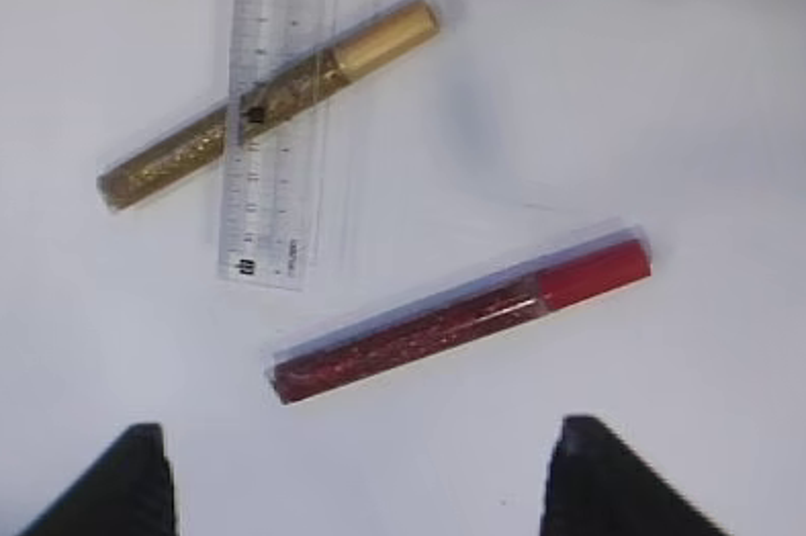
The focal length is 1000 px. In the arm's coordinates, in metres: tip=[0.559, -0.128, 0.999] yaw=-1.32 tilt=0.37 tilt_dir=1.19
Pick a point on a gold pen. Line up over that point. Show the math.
Gold pen: pixel (266, 101)
Going straight down, the gripper lands at: (534, 185)
Gap right in the image ≈ -0.085 m
Gap up in the image ≈ 0.025 m
Image right, in the arm's axes = (cos(yaw), sin(yaw)) = (cos(-1.32), sin(-1.32)) = (0.248, -0.969)
Image up, in the arm's axes = (-sin(yaw), cos(yaw)) = (0.969, 0.248)
Move = gap right · image right + gap up · image up = -0.085 · (0.248, -0.969) + 0.025 · (0.969, 0.248) = (0.003, 0.089) m
Goal = tip + move = (0.559, -0.128) + (0.003, 0.089) = (0.562, -0.039) m
Distance to move = √(0.003² + 0.089²) = 0.089 m
Lined up to begin with (within 0.02 m)? 0.089 ≥ 0.02, so no
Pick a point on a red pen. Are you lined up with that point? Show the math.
Red pen: pixel (461, 318)
Going straight down, the gripper lands at: (534, 185)
Gap right in the image ≈ -0.020 m
Gap up in the image ≈ -0.041 m
Image right, in the arm's axes = (cos(yaw), sin(yaw)) = (cos(-1.32), sin(-1.32)) = (0.248, -0.969)
Image up, in the arm's axes = (-sin(yaw), cos(yaw)) = (0.969, 0.248)
Move = gap right · image right + gap up · image up = -0.020 · (0.248, -0.969) + (-0.041) · (0.969, 0.248) = (-0.045, 0.009) m
Goal = tip + move = (0.559, -0.128) + (-0.045, 0.009) = (0.514, -0.119) m
Distance to move = √((-0.045)² + 0.009²) = 0.046 m
Lined up (within 0.02 m)? 0.046 ≥ 0.02, so no
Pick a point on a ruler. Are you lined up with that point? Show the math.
Ruler: pixel (281, 54)
Going straight down, the gripper lands at: (534, 185)
Gap right in the image ≈ -0.081 m
Gap up in the image ≈ 0.039 m
Image right, in the arm's axes = (cos(yaw), sin(yaw)) = (cos(-1.32), sin(-1.32)) = (0.248, -0.969)
Image up, in the arm's axes = (-sin(yaw), cos(yaw)) = (0.969, 0.248)
Move = gap right · image right + gap up · image up = -0.081 · (0.248, -0.969) + 0.039 · (0.969, 0.248) = (0.018, 0.088) m
Goal = tip + move = (0.559, -0.128) + (0.018, 0.088) = (0.577, -0.040) m
Distance to move = √(0.018² + 0.088²) = 0.090 m
Lined up (within 0.02 m)? 0.090 ≥ 0.02, so no
